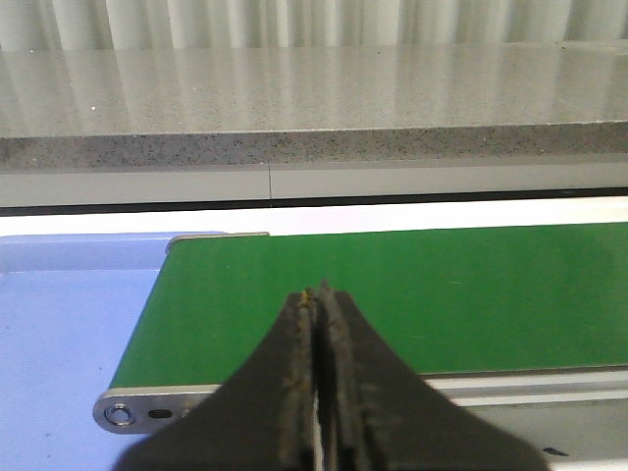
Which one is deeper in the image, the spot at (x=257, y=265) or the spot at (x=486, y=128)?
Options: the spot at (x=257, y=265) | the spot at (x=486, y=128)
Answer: the spot at (x=486, y=128)
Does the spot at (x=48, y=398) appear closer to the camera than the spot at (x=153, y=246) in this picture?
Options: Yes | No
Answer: Yes
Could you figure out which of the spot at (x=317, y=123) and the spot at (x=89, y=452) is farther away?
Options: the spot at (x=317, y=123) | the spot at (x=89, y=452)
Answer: the spot at (x=317, y=123)
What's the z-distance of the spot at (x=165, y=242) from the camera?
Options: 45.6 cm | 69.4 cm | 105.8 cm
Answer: 45.6 cm
